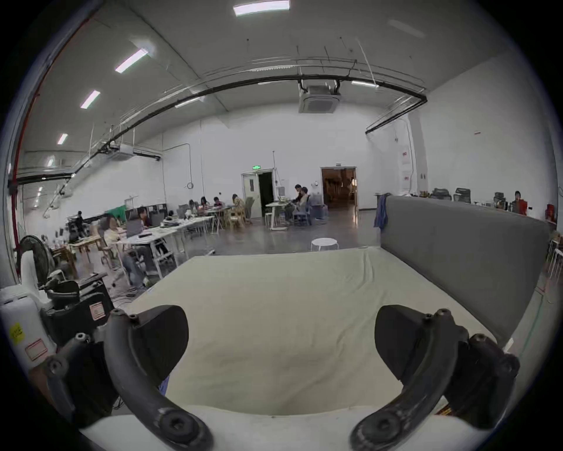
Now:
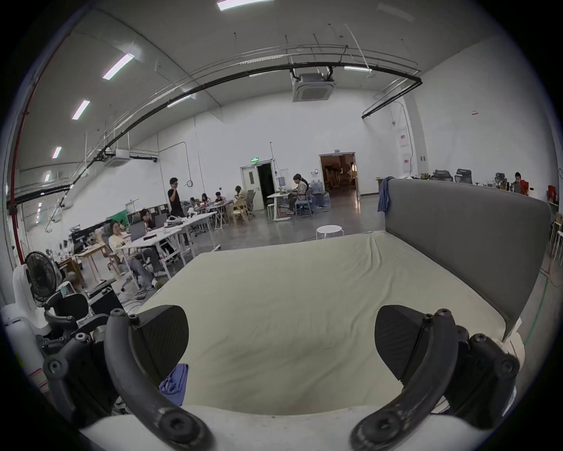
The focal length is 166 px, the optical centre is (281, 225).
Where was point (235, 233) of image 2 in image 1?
[231, 239]
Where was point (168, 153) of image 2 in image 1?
[172, 153]
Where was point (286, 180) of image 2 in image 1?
[285, 190]
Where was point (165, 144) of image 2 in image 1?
[170, 144]
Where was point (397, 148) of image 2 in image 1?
[398, 165]
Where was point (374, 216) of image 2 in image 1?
[371, 232]
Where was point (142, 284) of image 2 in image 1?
[134, 282]
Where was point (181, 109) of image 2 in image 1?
[188, 111]
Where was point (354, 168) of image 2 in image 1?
[354, 183]
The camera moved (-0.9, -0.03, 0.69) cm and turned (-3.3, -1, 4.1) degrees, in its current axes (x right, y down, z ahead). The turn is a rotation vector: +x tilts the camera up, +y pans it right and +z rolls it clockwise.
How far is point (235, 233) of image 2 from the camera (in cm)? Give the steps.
Same point in image 1: (231, 239)
Lens distortion: small
Corrected for the turn = (231, 239) rotated by (3.3, 1, -4.1) degrees = (235, 233)
Shift in x = 235 − 235 = 0 px, too small to triangulate
Depth by eye ≈ 430.4 cm
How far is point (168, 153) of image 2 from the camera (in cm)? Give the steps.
Same point in image 1: (172, 153)
Lens distortion: too large to triangulate
Depth by eye ≈ 686.0 cm
